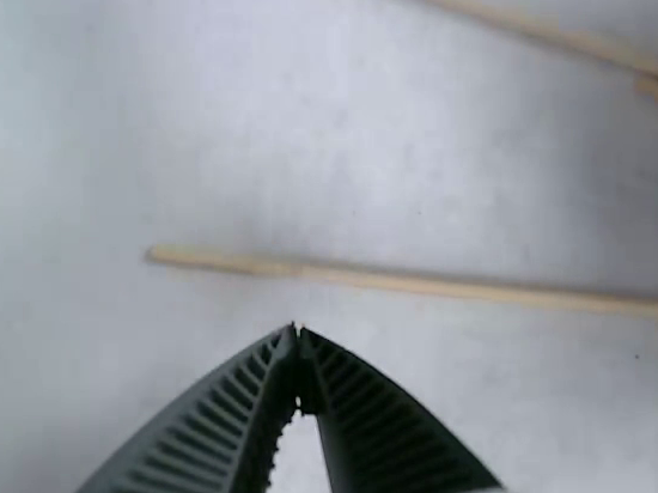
In the real scene, the spot at <29, 467> and the single chopstick at <425, 284> are separated by 143 mm, point to point.
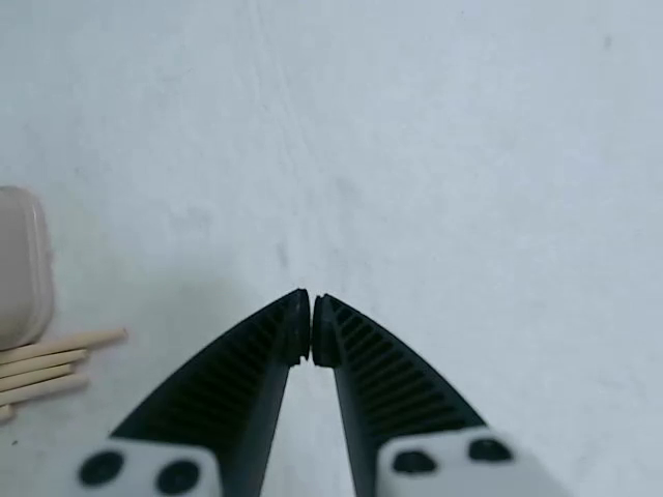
In the real scene, the basket at <20, 270> and the spot at <235, 356> are separated by 139 mm, point to point.
